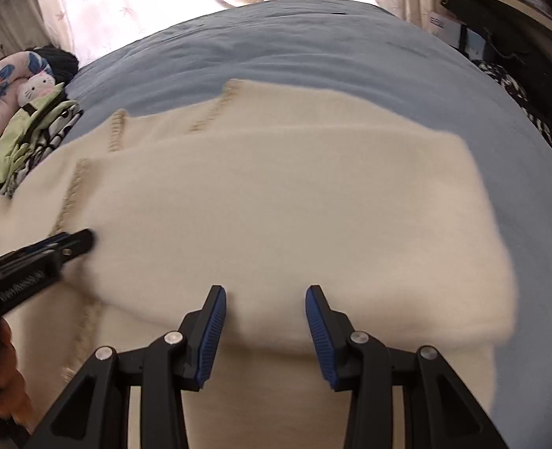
Looking at pixel (231, 177) and pixel (171, 67), the camera sits closer to pixel (231, 177).
Measured from the camera, the closer of pixel (374, 231) and pixel (355, 318) is pixel (355, 318).
The 3D distance between pixel (374, 231) and pixel (231, 177) comes to 10.7 centimeters.
In camera coordinates, pixel (325, 71) has a depth of 27.4 centimeters.
Pixel (421, 202) has a depth from the camera of 14.3 centimeters.
The straight-line distance between pixel (311, 260) and pixel (421, 202) is 8.8 centimeters.
